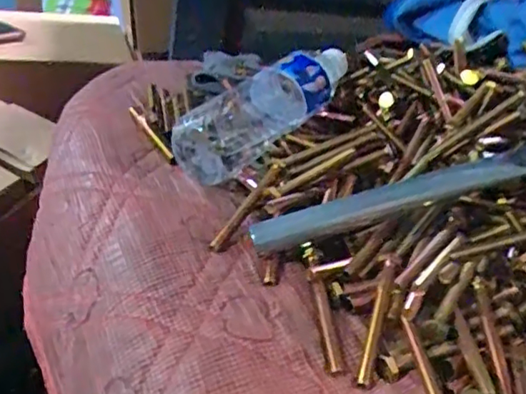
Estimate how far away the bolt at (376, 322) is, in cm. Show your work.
Endpoints: (391, 257), (362, 386)
True size ≈ 8.7 cm
Size in pixels = √((391 - 362)² + (386 - 257)²) = 132 px
Focal length ≈ 560 px
Depth = focal length · true size / size in pixels = 560 · 8.7 / 132 = 36.9 cm
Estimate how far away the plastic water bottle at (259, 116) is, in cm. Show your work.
Endpoints: (178, 165), (345, 54)
True size ≈ 19.0 cm
Size in pixels = √((345 - 178)² + (165 - 54)²) = 201 px
Depth = focal length · true size / size in pixels = 560 · 19.0 / 201 = 52.9 cm
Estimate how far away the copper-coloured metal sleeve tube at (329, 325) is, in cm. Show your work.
Endpoints: (316, 278), (337, 373)
True size ≈ 6.4 cm
Size in pixels = √((337 - 316)² + (373 - 278)²) = 97 px
Depth = focal length · true size / size in pixels = 560 · 6.4 / 97 = 36.9 cm
